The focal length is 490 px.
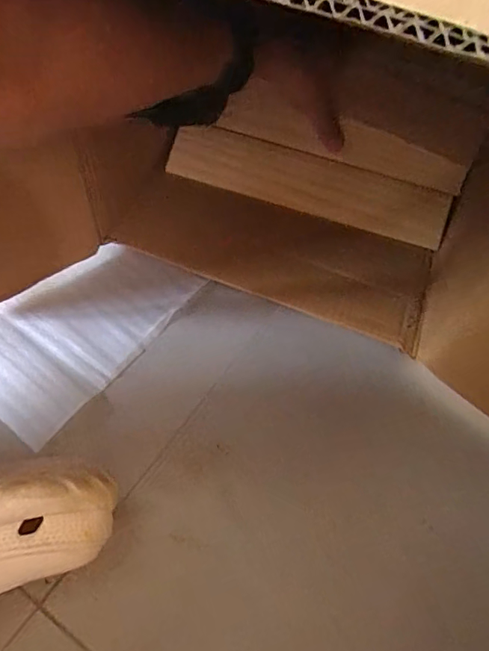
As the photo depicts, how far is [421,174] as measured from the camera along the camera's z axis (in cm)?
51.3

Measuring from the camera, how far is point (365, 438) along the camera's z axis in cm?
42.1

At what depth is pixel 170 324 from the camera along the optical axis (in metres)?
0.457

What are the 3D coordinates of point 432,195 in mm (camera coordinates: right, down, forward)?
(197, -136, 515)

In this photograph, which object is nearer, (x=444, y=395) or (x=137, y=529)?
(x=137, y=529)

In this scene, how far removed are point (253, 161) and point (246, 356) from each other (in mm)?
220

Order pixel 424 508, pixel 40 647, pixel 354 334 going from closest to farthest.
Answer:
pixel 40 647 → pixel 424 508 → pixel 354 334

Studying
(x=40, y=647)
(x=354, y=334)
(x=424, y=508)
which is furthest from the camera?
(x=354, y=334)

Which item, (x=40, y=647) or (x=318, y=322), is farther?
(x=318, y=322)

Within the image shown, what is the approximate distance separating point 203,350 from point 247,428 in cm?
8.2

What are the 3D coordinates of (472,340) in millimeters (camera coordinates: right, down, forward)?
(209, 13, 451)

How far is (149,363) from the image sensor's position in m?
0.438

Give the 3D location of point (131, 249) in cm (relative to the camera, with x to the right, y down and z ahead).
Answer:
(-11.2, -7.5, 48.8)

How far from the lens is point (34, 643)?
332mm

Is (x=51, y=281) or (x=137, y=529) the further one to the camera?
(x=51, y=281)

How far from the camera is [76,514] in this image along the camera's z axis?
284 mm

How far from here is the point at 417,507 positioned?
0.397 m

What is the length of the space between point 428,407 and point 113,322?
0.960ft

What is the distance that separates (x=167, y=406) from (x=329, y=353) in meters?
0.152

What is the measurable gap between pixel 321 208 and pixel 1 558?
418 millimetres

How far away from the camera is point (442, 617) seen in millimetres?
357

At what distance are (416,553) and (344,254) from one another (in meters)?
0.276

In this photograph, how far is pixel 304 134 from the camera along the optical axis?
1.693 feet
